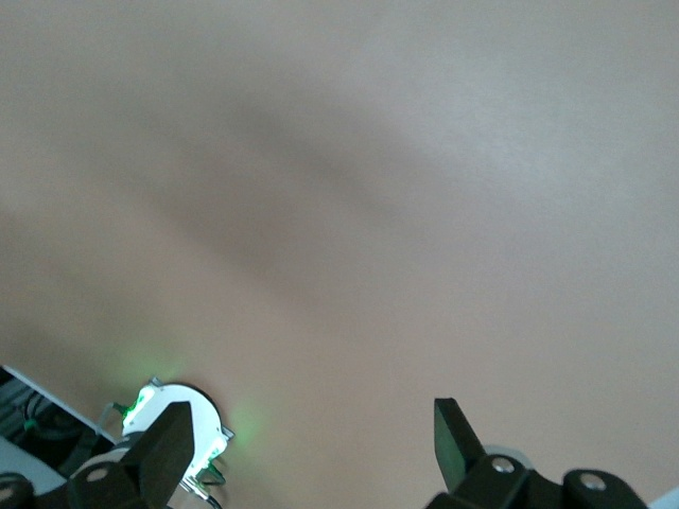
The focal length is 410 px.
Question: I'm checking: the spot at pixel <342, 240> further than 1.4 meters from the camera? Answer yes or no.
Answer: no

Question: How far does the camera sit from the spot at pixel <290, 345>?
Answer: 0.676 meters

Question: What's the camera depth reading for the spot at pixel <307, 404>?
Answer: 0.705 meters

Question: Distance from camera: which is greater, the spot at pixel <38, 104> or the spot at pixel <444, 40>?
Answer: the spot at pixel <38, 104>

